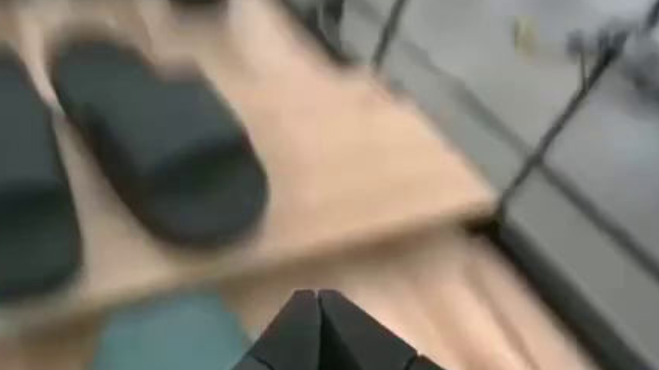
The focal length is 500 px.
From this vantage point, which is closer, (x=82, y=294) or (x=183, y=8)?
(x=82, y=294)

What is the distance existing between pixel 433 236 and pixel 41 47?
43.5cm

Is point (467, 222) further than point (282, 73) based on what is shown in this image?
No

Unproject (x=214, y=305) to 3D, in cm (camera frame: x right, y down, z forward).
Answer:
(-6.9, 7.2, 29.2)

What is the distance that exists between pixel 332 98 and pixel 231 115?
0.499 feet

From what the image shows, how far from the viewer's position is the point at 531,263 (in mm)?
410

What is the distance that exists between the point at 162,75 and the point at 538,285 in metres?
0.32

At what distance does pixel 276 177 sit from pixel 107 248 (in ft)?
0.43

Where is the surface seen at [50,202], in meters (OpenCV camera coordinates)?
(-0.153, 0.009, 0.259)

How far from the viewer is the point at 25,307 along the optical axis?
24.6 cm

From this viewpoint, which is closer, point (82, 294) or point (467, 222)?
point (82, 294)

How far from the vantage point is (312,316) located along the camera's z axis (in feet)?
0.29

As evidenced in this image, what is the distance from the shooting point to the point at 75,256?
25.6 cm

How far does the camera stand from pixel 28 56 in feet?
1.60

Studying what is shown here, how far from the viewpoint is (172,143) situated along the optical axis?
29.6cm

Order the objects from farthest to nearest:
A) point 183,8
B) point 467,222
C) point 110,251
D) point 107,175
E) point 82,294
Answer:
point 183,8, point 467,222, point 107,175, point 110,251, point 82,294

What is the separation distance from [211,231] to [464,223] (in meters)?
0.21

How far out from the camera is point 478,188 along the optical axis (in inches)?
15.99

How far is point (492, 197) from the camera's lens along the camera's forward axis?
402 mm

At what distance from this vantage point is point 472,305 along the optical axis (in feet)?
1.23

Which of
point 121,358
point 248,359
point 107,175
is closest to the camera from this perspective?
point 248,359

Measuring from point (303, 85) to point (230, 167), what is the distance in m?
0.17

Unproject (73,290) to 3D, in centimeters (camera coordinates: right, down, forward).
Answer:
(-14.1, 5.8, 26.0)
